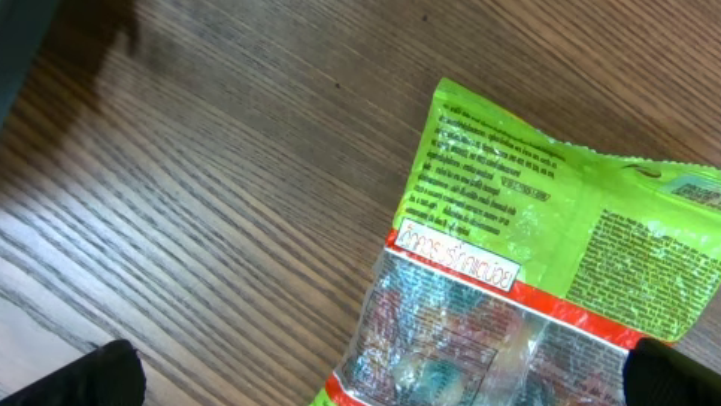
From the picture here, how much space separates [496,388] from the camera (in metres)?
0.194

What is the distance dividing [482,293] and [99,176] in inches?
6.96

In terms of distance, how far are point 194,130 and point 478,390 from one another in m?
0.163

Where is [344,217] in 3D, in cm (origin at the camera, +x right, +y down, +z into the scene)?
(-0.7, 0.6, 21.7)

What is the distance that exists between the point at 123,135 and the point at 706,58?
252mm

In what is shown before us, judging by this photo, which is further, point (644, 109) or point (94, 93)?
point (94, 93)

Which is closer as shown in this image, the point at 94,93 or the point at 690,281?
the point at 690,281

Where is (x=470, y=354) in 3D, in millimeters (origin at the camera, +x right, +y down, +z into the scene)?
(45, 61, 194)

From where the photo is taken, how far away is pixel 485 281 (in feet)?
0.626

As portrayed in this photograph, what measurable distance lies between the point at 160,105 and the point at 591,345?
0.206 metres

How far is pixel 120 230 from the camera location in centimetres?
22.9

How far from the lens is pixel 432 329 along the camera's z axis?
197mm

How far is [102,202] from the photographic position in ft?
0.745

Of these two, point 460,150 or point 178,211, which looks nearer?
point 460,150

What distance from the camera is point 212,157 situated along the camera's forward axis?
21.8 centimetres

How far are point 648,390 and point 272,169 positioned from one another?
6.58 inches

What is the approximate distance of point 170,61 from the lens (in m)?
0.212

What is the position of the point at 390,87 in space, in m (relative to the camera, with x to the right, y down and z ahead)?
(0.013, -0.049, 0.205)

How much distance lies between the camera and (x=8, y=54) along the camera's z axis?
0.201 metres

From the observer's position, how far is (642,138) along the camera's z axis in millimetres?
198

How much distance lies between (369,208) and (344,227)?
0.014 meters
